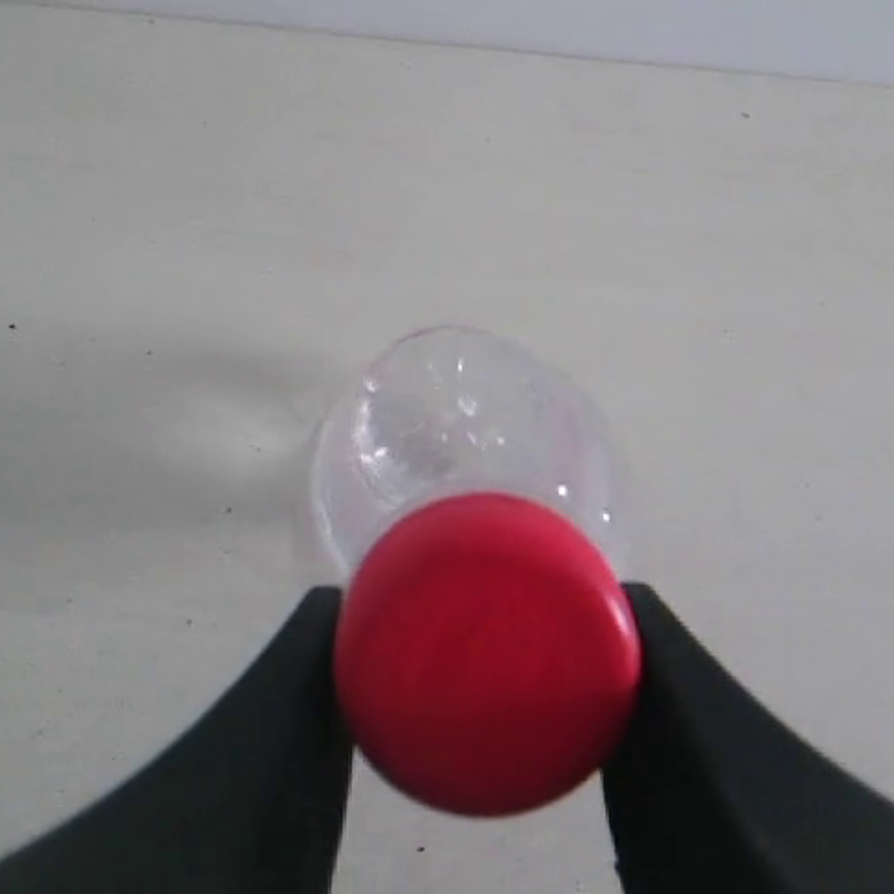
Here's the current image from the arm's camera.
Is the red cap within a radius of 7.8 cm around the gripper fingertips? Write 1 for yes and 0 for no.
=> 1
